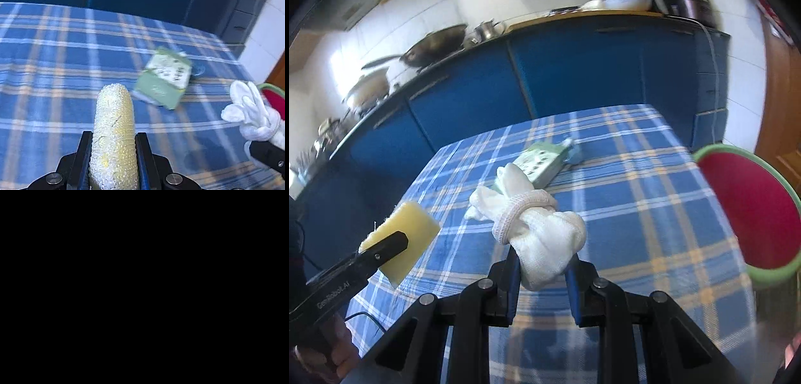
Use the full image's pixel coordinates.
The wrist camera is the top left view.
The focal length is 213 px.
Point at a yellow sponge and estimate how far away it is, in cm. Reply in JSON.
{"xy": [114, 140], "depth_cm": 9.8}
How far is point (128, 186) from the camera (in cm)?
8.3
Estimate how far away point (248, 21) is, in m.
1.161
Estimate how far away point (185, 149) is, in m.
0.213
